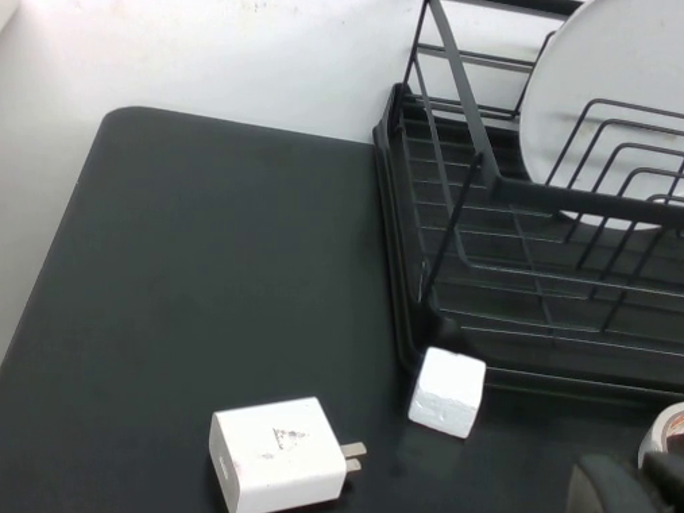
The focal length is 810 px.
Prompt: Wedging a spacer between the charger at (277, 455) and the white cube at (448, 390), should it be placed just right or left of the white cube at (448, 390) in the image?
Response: Left

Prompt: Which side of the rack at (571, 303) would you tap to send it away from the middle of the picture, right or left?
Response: Left

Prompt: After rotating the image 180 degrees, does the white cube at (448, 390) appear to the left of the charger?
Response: Yes

